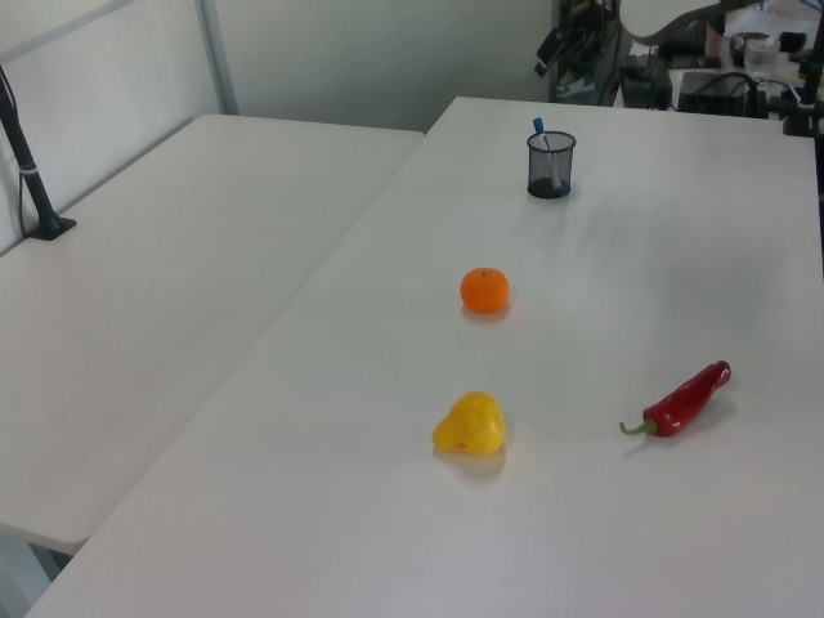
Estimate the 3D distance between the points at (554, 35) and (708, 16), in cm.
28.7
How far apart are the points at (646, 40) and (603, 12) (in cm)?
15.9
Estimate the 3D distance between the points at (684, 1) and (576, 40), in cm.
27.7
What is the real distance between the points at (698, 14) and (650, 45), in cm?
8.6
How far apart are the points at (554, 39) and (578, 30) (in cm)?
4.1
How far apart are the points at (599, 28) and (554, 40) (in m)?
0.070
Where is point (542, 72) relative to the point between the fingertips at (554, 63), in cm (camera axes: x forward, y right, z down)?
-2.7, -2.4, 2.3
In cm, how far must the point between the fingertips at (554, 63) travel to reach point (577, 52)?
4.4
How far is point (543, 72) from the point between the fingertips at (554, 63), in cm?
4.4
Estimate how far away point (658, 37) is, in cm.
103.9
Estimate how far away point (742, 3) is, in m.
0.952
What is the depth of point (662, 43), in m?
1.048
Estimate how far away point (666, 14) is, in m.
1.009
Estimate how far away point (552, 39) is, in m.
1.228
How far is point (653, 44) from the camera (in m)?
1.057
